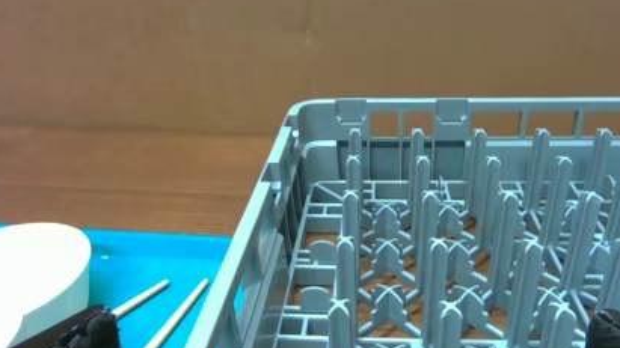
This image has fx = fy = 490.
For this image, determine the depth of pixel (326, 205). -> 18.2 in, roughly.
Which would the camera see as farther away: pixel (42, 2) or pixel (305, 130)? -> Pixel (42, 2) is farther.
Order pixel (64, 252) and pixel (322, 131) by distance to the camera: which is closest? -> pixel (64, 252)
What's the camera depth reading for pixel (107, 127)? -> 28.1 in, roughly.
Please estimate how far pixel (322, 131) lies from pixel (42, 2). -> Straight line: 17.0 in.
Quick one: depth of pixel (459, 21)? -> Close to 21.8 in.
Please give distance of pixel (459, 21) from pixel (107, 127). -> Roughly 19.6 in.
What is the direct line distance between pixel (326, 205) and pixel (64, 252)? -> ~8.5 in
